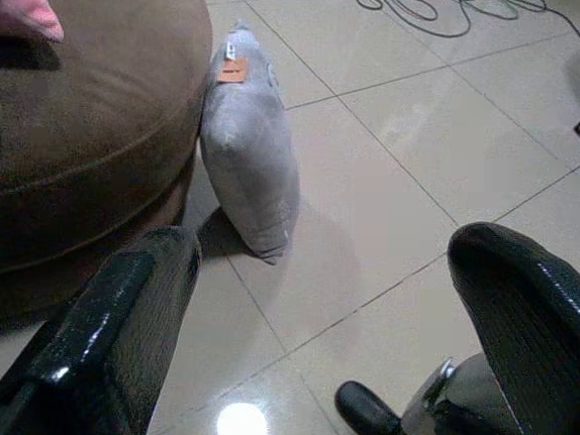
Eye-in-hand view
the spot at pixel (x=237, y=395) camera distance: 0.731 metres
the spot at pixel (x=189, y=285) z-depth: 0.103 metres
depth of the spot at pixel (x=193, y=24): 0.666 metres
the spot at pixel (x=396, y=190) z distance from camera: 1.086 metres
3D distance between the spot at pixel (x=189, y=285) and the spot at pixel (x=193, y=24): 0.666 metres
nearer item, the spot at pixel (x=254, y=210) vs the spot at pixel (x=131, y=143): the spot at pixel (x=131, y=143)
